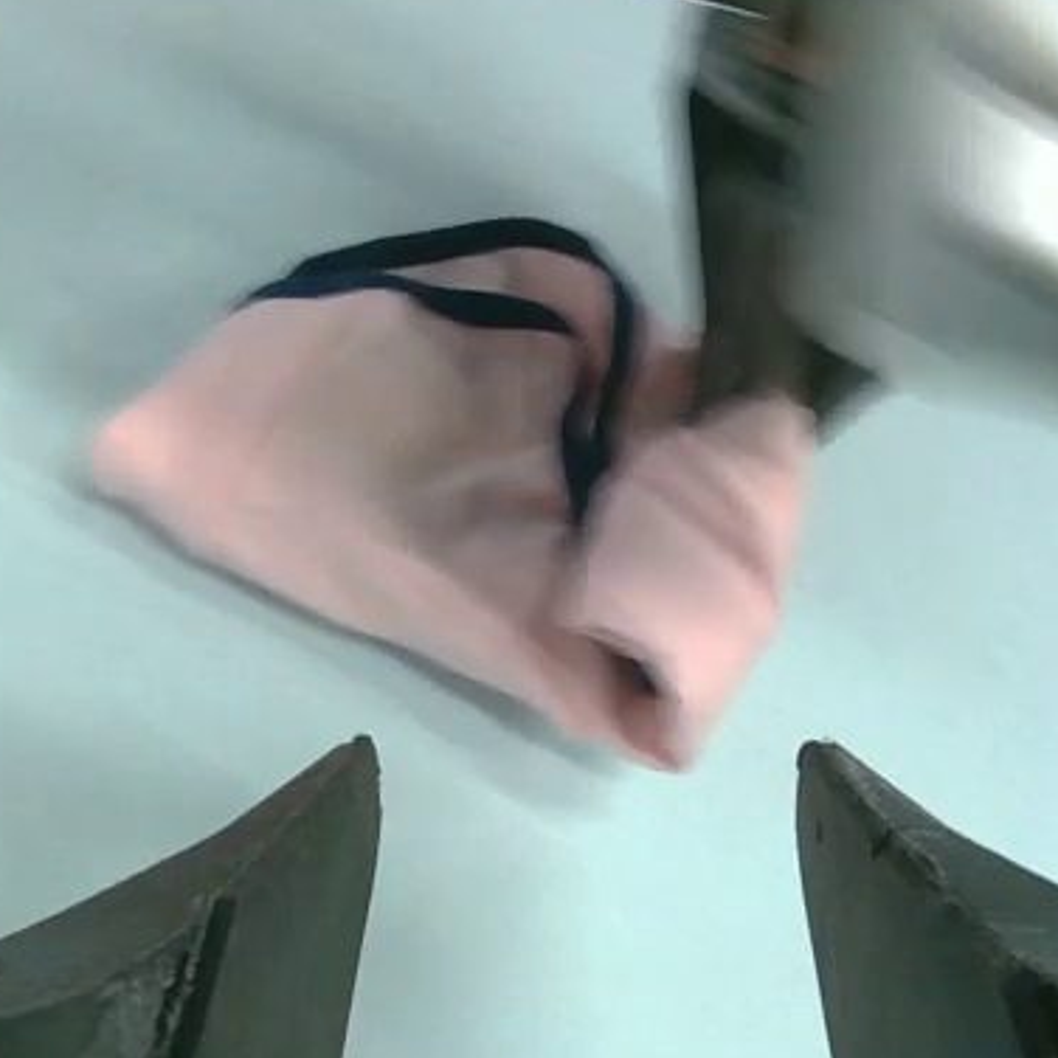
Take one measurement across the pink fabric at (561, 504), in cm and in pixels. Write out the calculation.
True size ~ 13.5 cm
Edge pixels: (206, 338), (780, 607)
Size in pixels = sqrt((780 - 206)**2 + (607 - 338)**2) = 634 px
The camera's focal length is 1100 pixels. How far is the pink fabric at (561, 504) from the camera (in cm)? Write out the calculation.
Distance from the camera = focal length * true size / size in pixels = 1100 * 13.5 / 634 = 23.4 cm
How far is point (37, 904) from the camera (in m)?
0.20
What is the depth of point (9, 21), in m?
0.24
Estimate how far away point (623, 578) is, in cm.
20.3
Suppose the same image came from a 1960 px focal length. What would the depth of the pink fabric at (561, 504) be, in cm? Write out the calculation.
Distance from the camera = focal length * true size / size in pixels = 1960 * 13.5 / 634 = 41.7 cm
